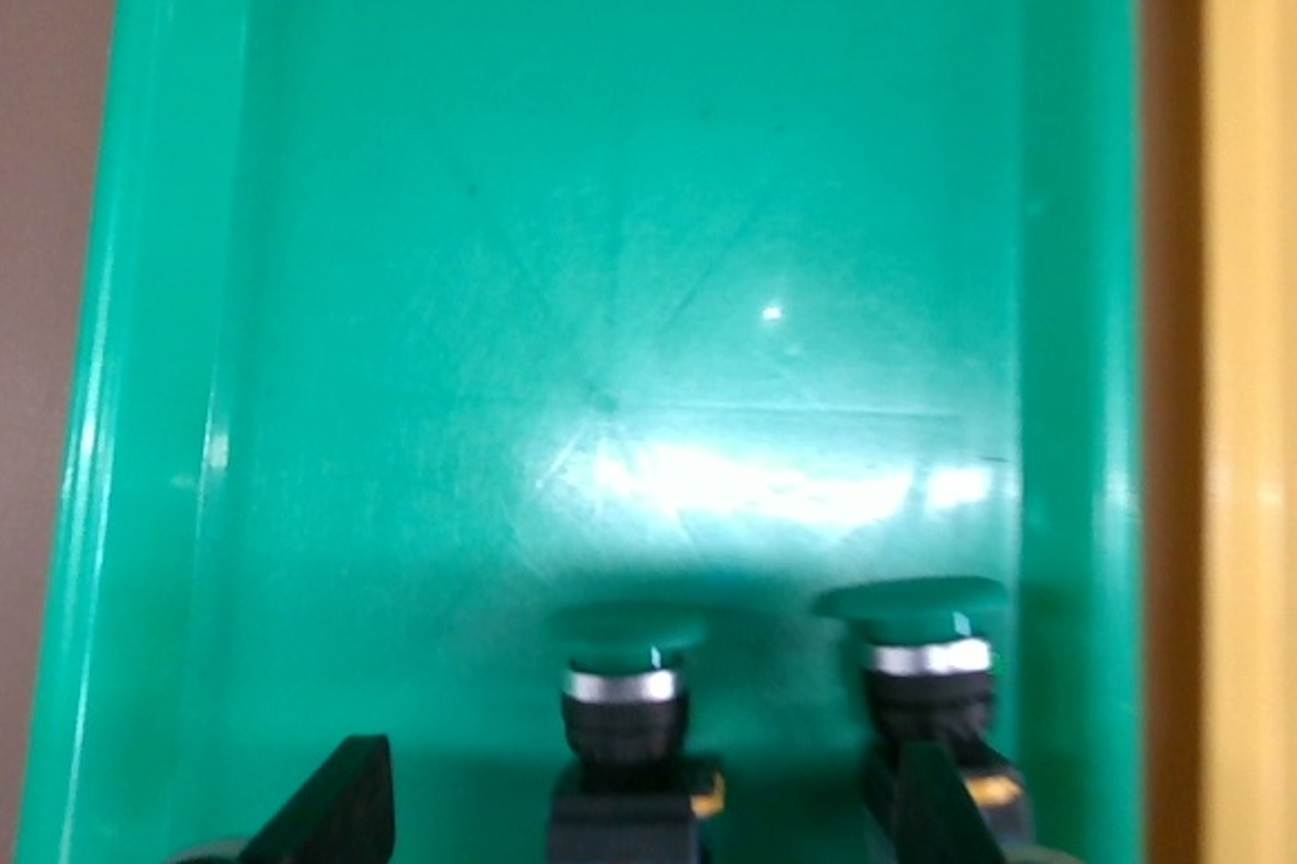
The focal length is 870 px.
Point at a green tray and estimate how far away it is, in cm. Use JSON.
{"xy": [554, 262], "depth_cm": 23.0}
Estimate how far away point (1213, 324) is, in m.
0.195
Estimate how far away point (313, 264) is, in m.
0.232
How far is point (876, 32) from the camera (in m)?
0.234
